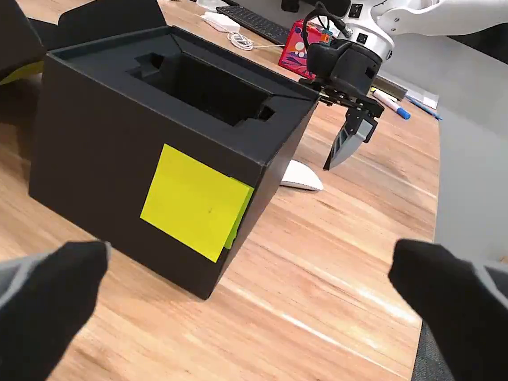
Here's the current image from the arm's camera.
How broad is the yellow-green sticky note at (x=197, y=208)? ~8.1 cm.
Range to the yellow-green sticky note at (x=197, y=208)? ~34.8 cm.
